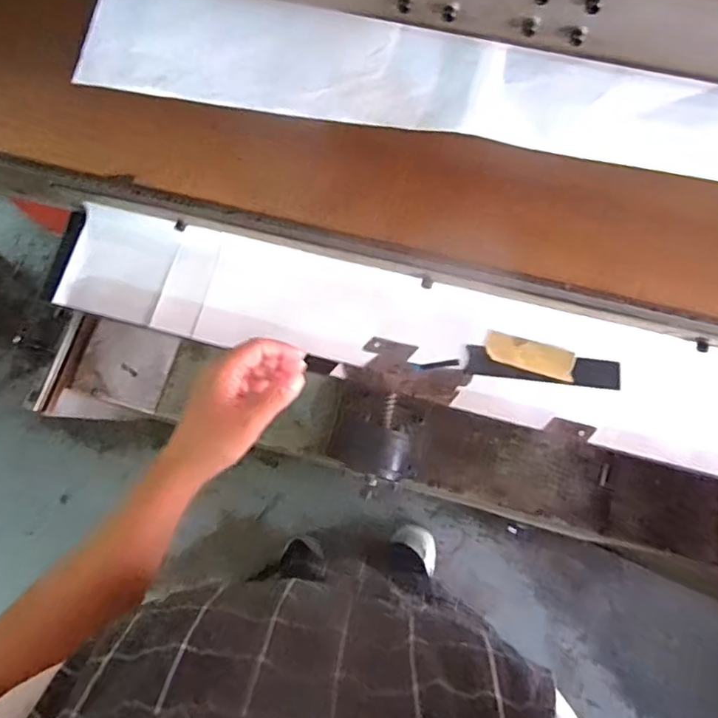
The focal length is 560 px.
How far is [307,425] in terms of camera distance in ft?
3.155

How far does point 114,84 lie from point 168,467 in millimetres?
440

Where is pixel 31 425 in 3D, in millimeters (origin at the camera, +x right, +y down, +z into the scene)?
(-870, 167, 1488)

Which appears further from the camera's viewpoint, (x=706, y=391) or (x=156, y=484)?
(x=706, y=391)

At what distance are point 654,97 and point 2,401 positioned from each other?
5.226ft

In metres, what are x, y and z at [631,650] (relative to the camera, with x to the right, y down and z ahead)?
(0.553, 0.581, 1.307)

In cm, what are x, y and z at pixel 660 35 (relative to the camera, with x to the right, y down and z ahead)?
(24.4, -26.4, 43.8)

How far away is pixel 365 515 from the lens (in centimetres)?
136.9

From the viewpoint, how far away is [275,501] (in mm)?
1392

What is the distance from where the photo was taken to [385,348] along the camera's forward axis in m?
0.617

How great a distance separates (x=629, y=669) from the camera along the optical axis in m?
1.312

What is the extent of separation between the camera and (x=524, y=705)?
11.04 inches

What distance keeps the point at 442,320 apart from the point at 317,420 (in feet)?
1.322

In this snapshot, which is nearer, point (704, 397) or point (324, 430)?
point (704, 397)

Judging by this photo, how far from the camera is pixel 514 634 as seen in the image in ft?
4.789

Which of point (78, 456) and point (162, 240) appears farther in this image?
point (78, 456)

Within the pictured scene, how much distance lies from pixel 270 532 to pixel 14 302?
89.7 cm

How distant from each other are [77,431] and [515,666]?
1457mm

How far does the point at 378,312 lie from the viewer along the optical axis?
0.624 meters

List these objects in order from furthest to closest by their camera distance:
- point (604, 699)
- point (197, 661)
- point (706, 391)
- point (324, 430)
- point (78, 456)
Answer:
point (78, 456) → point (604, 699) → point (324, 430) → point (706, 391) → point (197, 661)

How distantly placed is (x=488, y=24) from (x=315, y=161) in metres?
0.219

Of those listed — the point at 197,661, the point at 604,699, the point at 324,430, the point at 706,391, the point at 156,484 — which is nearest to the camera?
the point at 197,661

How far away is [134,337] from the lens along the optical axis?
0.903 meters
